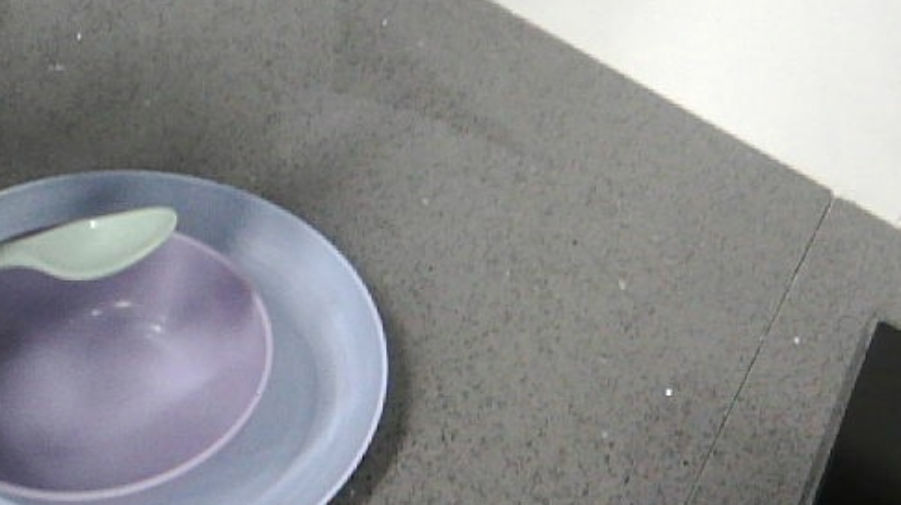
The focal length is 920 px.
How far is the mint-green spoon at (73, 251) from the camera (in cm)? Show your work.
Actual size ≈ 2.2 cm
Edges: (66, 223), (80, 279)
Size in the image = √((80 - 66)² + (279 - 223)²) = 58 px
Depth = focal length · actual size / size in the image = 920 · 2.2 / 58 = 34.9 cm
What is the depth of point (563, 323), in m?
0.509
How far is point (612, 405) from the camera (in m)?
0.484
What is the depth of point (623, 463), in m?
0.463
